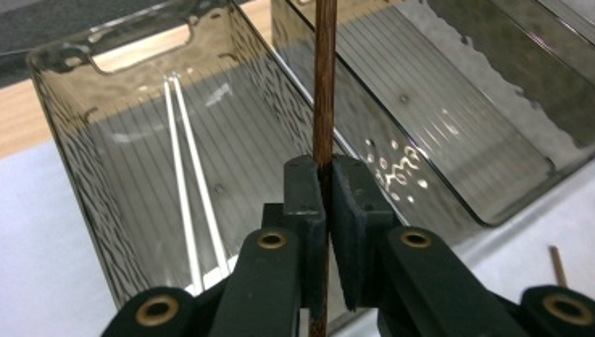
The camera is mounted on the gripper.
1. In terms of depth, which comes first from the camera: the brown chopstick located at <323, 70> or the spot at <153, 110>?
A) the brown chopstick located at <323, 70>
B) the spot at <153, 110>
A) the brown chopstick located at <323, 70>
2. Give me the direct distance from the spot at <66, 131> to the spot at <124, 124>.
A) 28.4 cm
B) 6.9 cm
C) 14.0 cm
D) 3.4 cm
B) 6.9 cm
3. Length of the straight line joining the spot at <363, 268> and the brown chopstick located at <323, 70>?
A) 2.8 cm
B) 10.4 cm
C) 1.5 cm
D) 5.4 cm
D) 5.4 cm
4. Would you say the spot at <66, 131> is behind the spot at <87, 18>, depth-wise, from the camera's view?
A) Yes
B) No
B) No
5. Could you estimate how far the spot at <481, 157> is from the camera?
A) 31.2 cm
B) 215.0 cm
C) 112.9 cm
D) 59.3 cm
A) 31.2 cm
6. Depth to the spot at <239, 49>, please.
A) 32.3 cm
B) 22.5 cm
A) 32.3 cm
